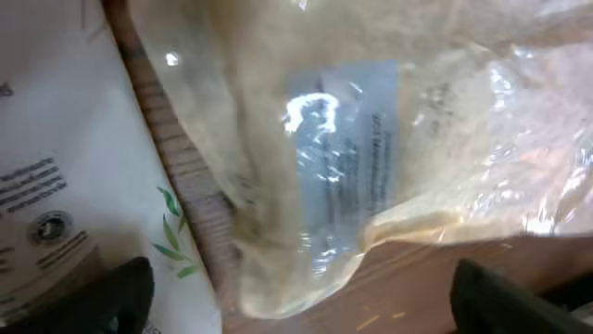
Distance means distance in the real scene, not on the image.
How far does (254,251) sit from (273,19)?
99 mm

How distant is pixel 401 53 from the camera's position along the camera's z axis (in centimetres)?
11.5

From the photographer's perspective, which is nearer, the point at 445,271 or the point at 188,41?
the point at 188,41

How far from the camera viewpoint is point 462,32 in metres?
0.119

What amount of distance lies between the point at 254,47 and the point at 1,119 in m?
0.067

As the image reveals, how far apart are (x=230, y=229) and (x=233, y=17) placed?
0.297ft

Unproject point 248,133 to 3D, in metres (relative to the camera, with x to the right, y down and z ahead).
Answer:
(-0.018, -0.013, 0.110)

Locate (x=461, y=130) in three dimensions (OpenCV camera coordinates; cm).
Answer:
(8.0, -1.8, 14.6)

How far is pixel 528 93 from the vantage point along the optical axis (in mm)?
148

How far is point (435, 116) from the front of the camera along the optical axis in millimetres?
135

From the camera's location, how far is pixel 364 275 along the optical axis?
203 millimetres

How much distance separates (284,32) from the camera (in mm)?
98

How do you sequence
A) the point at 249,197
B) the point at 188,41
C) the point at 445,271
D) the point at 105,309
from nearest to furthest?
the point at 105,309 → the point at 188,41 → the point at 249,197 → the point at 445,271

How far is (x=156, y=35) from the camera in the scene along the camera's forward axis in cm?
8.7

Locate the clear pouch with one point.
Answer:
(372, 139)

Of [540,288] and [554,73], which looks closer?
[554,73]

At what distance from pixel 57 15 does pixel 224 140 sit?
0.057 m

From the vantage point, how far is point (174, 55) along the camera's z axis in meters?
0.092
